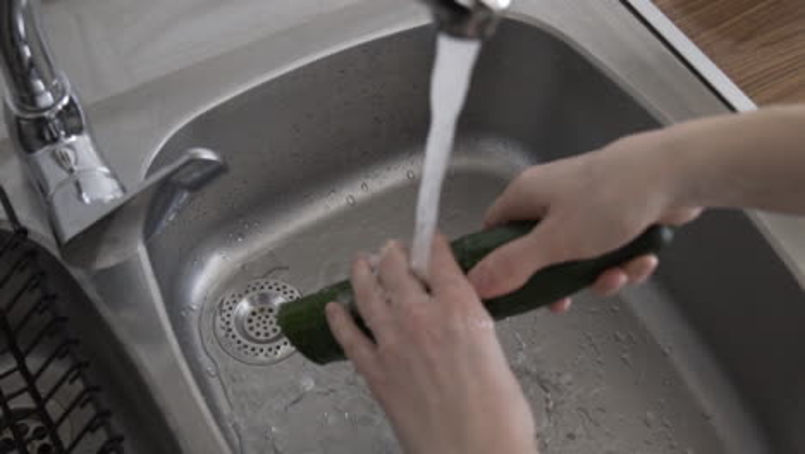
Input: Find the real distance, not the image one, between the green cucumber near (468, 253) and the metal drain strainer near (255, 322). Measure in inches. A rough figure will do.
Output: ~12 inches
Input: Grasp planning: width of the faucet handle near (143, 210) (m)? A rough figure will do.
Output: ~0.03 metres
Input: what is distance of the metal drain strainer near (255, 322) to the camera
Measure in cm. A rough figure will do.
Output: ~110 centimetres
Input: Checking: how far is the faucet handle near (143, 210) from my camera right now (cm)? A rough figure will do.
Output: ~87 centimetres
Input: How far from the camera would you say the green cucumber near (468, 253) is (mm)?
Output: ~855 millimetres
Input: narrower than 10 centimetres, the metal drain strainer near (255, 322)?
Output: Yes
